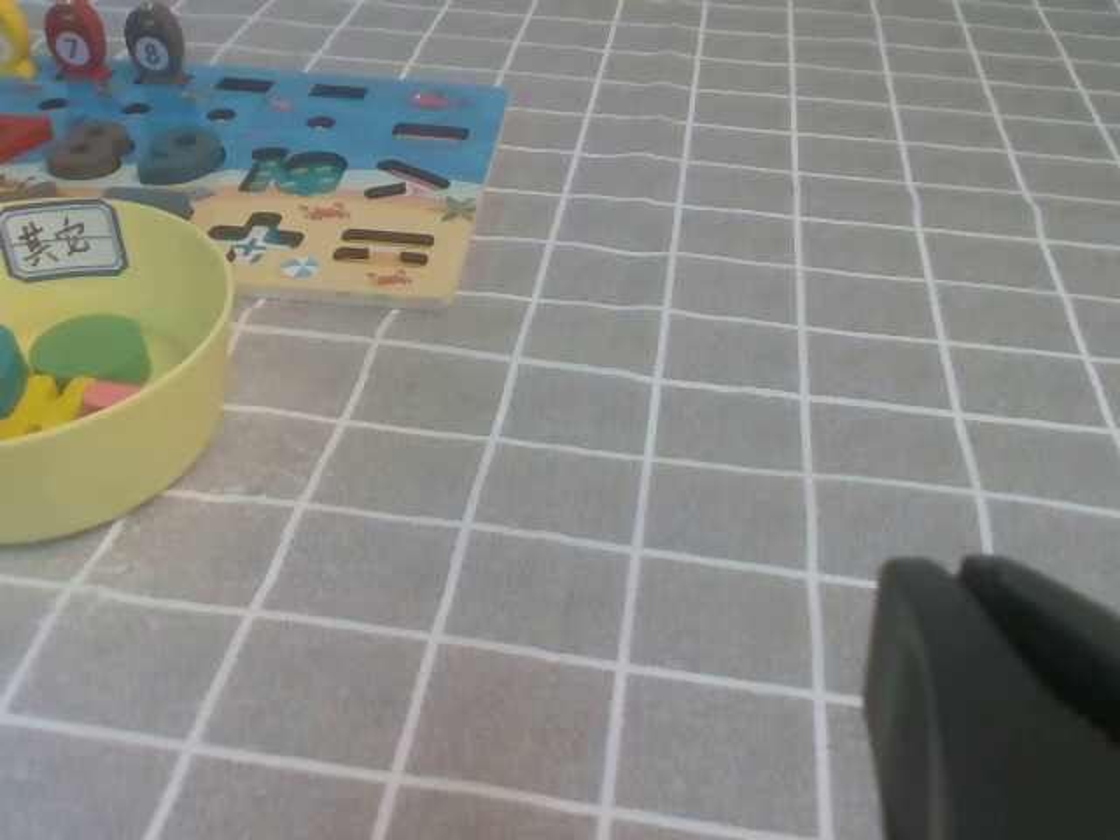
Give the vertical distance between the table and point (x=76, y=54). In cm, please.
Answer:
around 1.8 centimeters
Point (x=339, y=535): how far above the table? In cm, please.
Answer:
around 0.0 centimeters
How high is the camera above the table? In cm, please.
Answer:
around 22.0 centimeters
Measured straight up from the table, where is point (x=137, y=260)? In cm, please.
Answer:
around 3.0 centimeters
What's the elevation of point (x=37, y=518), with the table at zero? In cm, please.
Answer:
around 1.5 centimeters
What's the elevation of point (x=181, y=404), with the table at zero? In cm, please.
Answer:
around 3.5 centimeters
